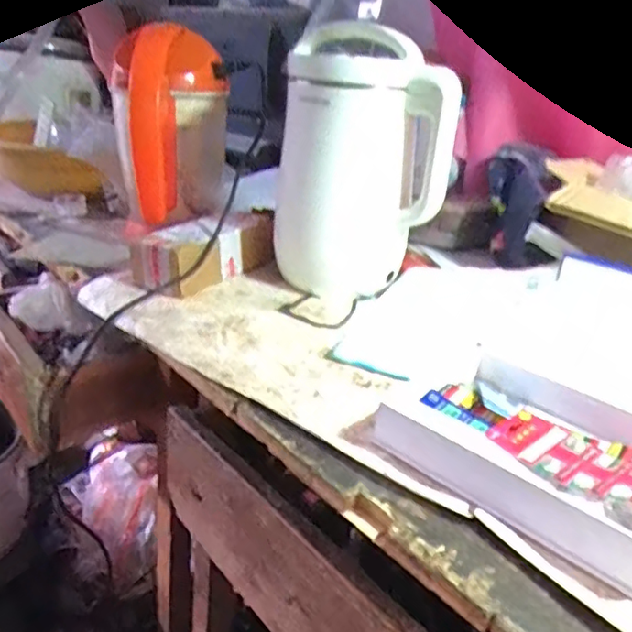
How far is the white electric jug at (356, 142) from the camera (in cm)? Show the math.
Edge pixels: (374, 22), (351, 300)
Physical span ≈ 34.1 cm
Apparent span = √((374 - 351)² + (300 - 22)²) = 279 px
Focal length ≈ 590 px
Depth = focal length · physical span / apparent span = 590 · 34.1 / 279 = 72.1 cm
